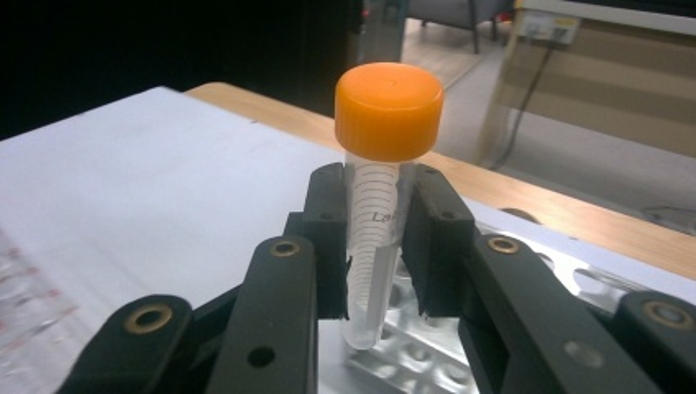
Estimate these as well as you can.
Q1. what depth is the point at column 412, row 32 at
I need it in centimetres. Answer in JSON.
A1. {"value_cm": 355.5}

Q2. Estimate the true distance between the tube located at column 378, row 215 and the point at column 432, row 187. I need it in centimetres. Answer in JSON.
A2. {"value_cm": 1.6}

Q3. Is the point at column 237, row 96 less than 94 centimetres out from the lens? Answer in JSON.
A3. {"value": true}

Q4. Report the point-to-point distance between the point at column 412, row 32 and the point at column 332, row 22. I need it in centimetres. Answer in JSON.
A4. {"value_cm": 252.0}

Q5. what is distance of the point at column 432, row 187 to the camera
I need it in centimetres. Answer in JSON.
A5. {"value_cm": 8.3}

Q6. The tube located at column 378, row 215 — depth? I need it in centimetres. Answer in JSON.
A6. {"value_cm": 7.6}

